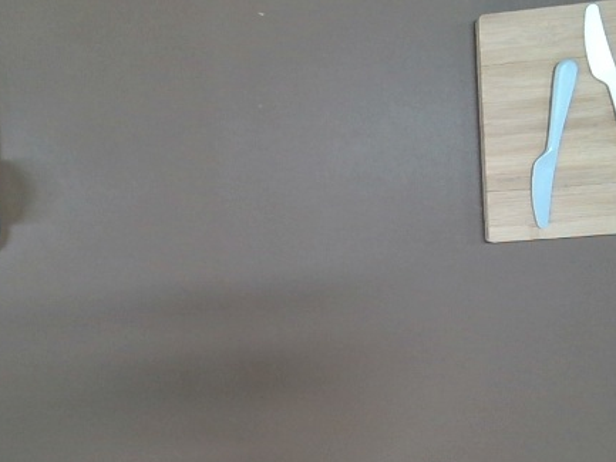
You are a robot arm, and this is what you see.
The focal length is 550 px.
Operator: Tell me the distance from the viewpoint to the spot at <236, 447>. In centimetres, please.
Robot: About 65.0 centimetres from the camera.
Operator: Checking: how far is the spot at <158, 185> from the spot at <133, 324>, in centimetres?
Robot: That's roughly 17.0 centimetres.
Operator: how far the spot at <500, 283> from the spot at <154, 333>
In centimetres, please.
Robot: Just about 40.6 centimetres.
